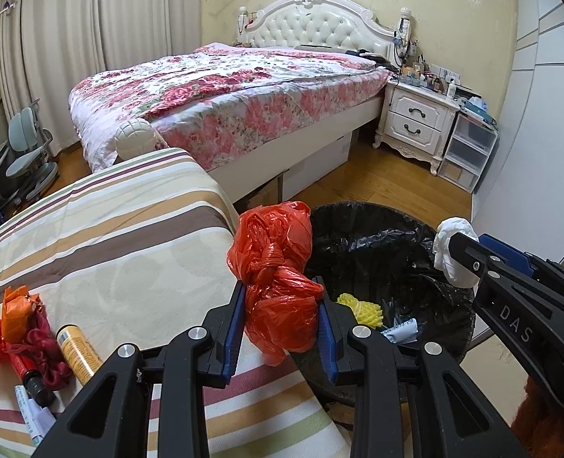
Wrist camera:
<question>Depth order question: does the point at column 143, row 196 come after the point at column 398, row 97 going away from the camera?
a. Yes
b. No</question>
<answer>b</answer>
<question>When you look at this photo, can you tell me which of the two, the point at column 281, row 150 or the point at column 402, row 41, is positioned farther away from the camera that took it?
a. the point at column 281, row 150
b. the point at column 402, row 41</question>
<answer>b</answer>
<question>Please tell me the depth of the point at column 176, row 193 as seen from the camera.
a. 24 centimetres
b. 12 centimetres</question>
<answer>a</answer>
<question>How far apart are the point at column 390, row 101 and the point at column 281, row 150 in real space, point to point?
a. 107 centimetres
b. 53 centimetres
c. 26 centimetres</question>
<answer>a</answer>
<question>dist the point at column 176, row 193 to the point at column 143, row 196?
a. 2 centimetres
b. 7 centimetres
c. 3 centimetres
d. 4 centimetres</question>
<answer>d</answer>
